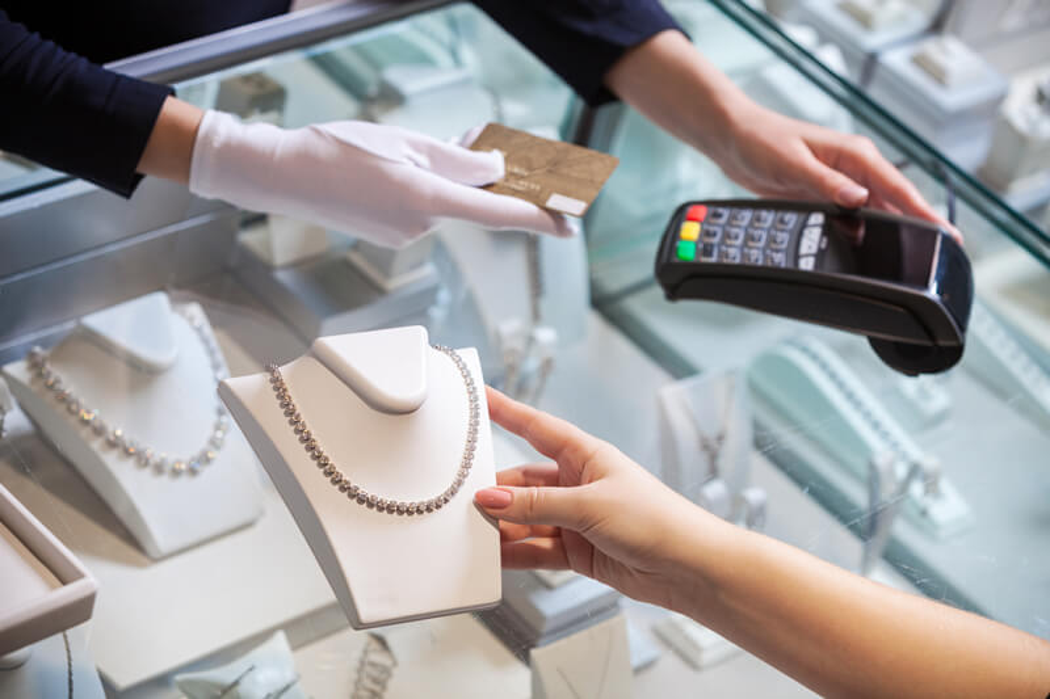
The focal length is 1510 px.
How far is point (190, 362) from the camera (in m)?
0.83
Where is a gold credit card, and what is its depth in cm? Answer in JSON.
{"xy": [546, 169], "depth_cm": 89.5}
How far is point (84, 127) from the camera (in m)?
0.83
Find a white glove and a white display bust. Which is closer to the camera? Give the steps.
White glove: pixel (357, 177), depth ≈ 85.9 cm
White display bust: pixel (387, 458), depth ≈ 71.5 cm
Depths: 71.5 < 85.9
Answer: white display bust
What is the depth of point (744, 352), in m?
1.13
